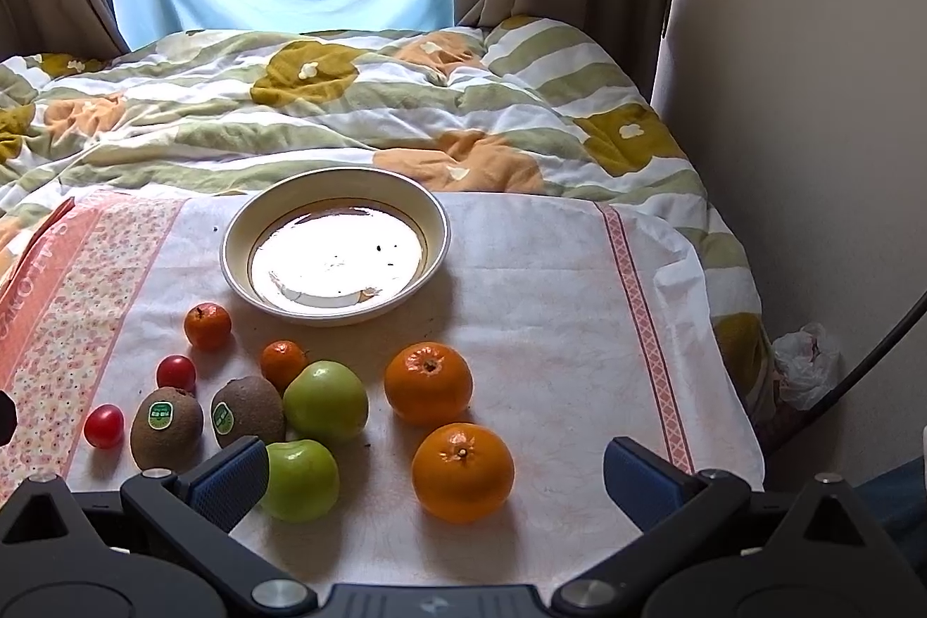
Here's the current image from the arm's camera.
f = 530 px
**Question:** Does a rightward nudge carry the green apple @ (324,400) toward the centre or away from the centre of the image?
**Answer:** toward the centre

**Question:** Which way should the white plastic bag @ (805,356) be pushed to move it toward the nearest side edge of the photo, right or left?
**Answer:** right

